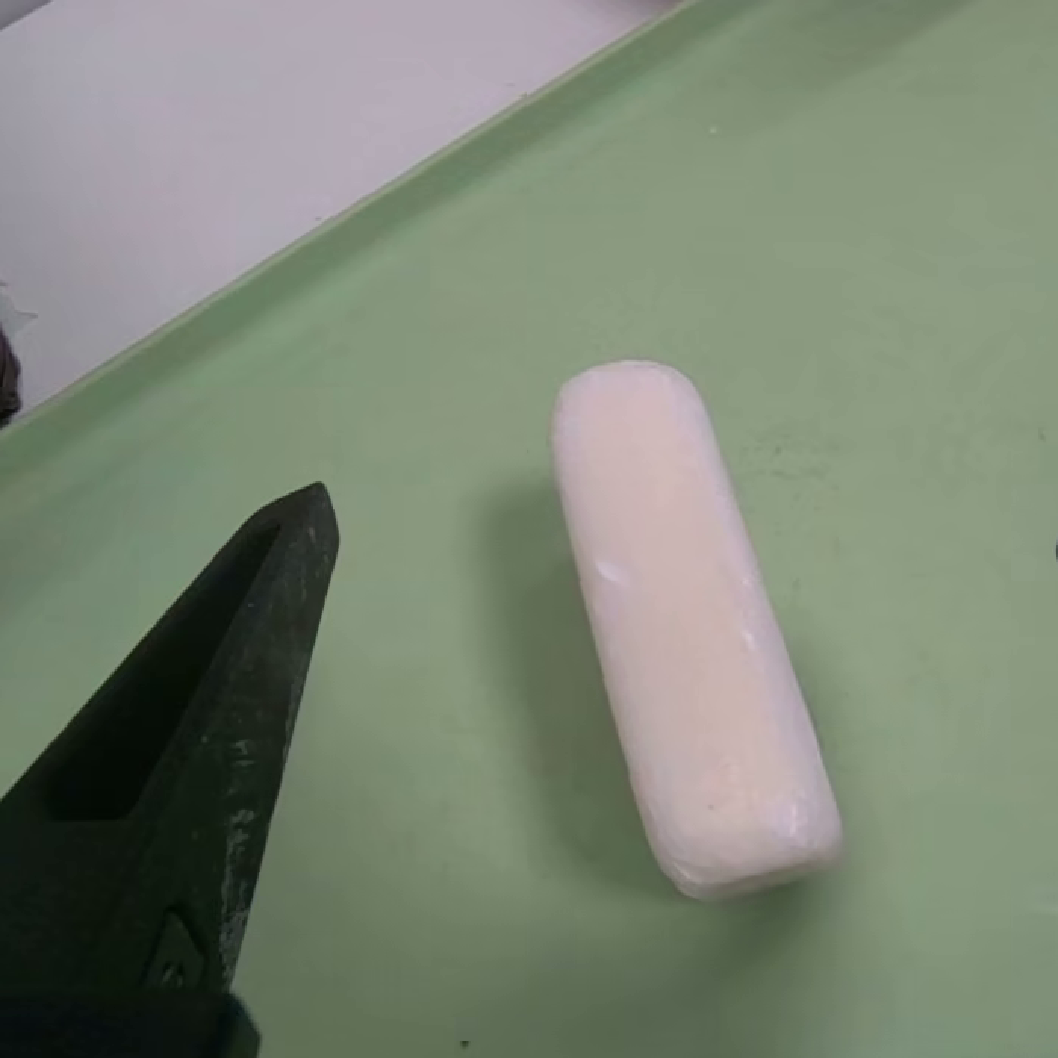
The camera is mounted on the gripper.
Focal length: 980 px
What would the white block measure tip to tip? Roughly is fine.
8cm or so.
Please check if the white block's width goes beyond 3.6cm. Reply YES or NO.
NO.
